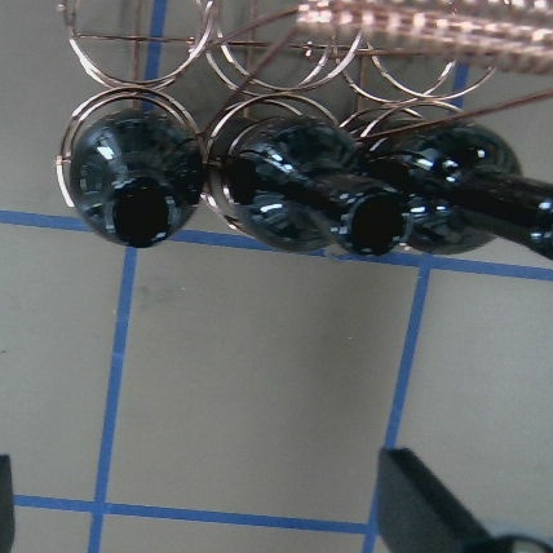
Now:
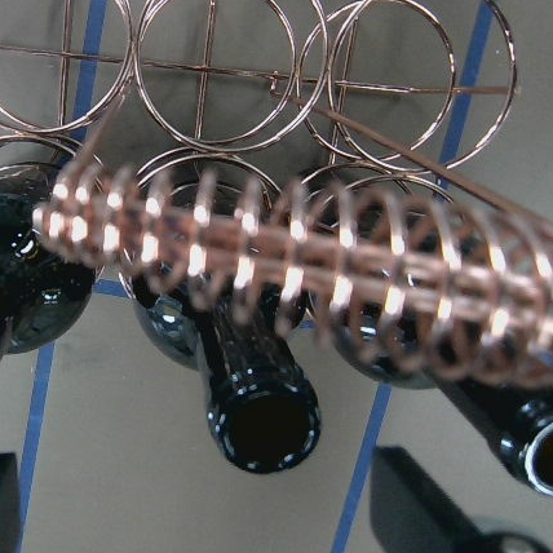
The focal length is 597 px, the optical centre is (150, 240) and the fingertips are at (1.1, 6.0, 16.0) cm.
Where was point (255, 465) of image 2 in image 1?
[369, 250]
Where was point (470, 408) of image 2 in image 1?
[503, 226]
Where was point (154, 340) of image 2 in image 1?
[257, 231]
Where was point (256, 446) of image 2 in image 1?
[370, 234]
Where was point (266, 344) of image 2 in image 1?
[362, 181]
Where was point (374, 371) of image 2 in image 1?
[422, 242]
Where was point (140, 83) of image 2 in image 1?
[213, 46]
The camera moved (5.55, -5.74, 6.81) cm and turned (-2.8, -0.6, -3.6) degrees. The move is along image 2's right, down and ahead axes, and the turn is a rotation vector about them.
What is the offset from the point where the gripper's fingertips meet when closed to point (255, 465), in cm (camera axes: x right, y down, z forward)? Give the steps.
Match in image 1: (369, 250)
Lens distortion: small
Without the rotation = (369, 250) rotated by (2.8, 0.6, 3.6) degrees = (376, 235)
Disparity in y = 235 - 465 = -230 px
Pixels from centre = 235 - 240 = -5 px
Depth = (focal length × move down - pixels from centre × move ahead) / disparity = (597 × (-5.74) - (-5) × 6.81) / (-230) = (-3426.78 - (-34.05)) / (-230) = -3392.73 / (-230) = 14.8 cm
Right of the camera = (x - centre x) × depth / focal length = (255 - 150) × 14.8 / 597 = 2.6 cm
Down from the camera = (y - centre y) × depth / focal length = (465 - 240) × 14.8 / 597 = 5.6 cm
From the fingertips = (right, down, depth) - fingertips = (2.6, 5.6, 14.8) - (1.1, 6.0, 16.0) = (1.5, -0.4, -1.2) cm
Between the fingers? yes
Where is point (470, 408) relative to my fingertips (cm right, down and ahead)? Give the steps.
Match in image 1: (503, 226)
Lens distortion: small
Without the rotation = (503, 226) rotated by (2.8, 0.6, 3.6) degrees = (513, 219)
Disparity in y = 219 - 408 = -189 px
Pixels from centre = 219 - 240 = -21 px
Depth = (focal length × move down - pixels from centre × move ahead) / disparity = (597 × (-5.74) - (-21) × 6.81) / (-189) = (-3426.78 - (-143.01)) / (-189) = -3283.77 / (-189) = 17.4 cm
Right of the camera = (x - centre x) × depth / focal length = (470 - 150) × 17.4 / 597 = 9.3 cm
Down from the camera = (y - centre y) × depth / focal length = (408 - 240) × 17.4 / 597 = 4.9 cm
From the fingertips = (right, down, depth) - fingertips = (9.3, 4.9, 17.4) - (1.1, 6.0, 16.0) = (8.2, -1.1, 1.4) cm
Between the fingers? no
